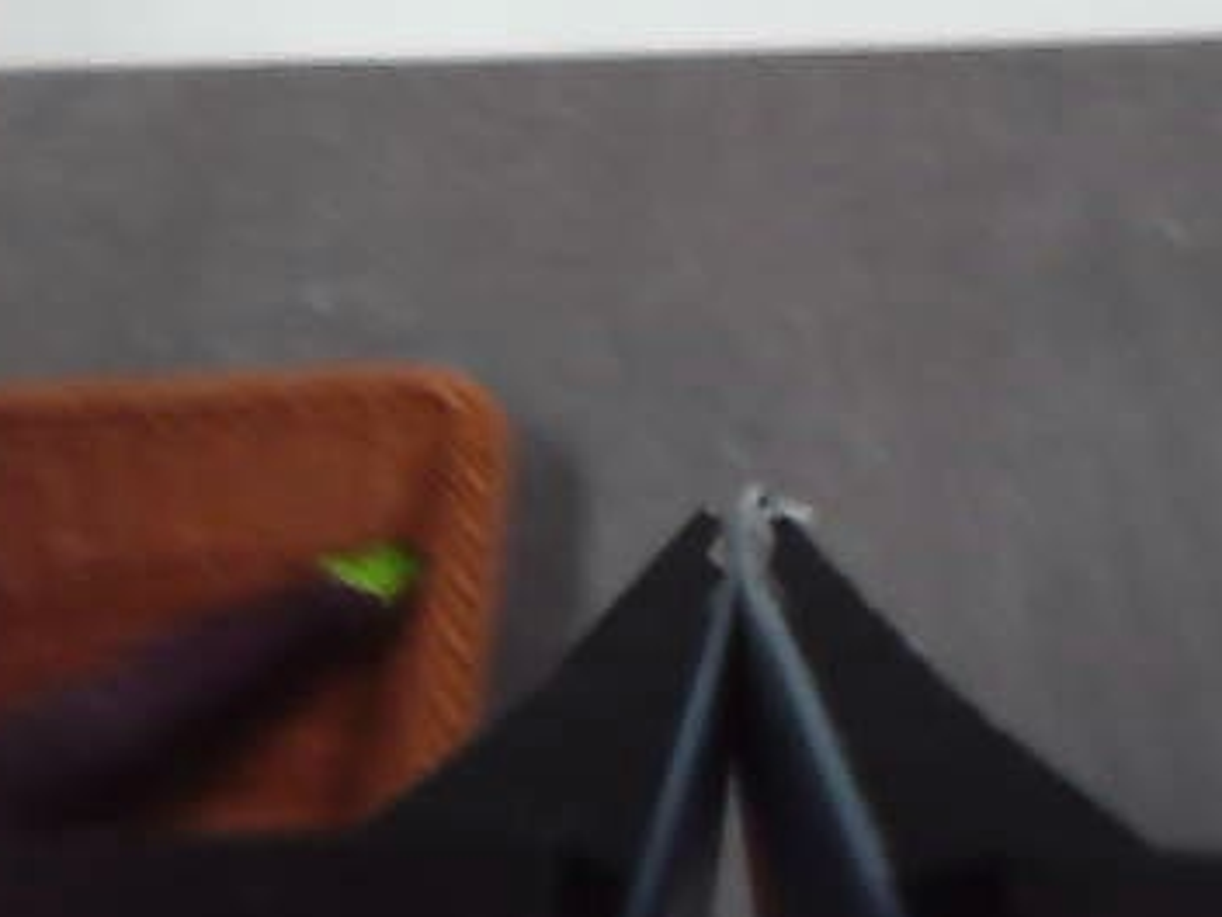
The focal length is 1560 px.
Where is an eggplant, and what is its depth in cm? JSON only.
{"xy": [85, 752], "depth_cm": 37.5}
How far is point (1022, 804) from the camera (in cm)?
8.4
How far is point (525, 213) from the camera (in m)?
0.675
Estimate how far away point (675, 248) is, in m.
0.657
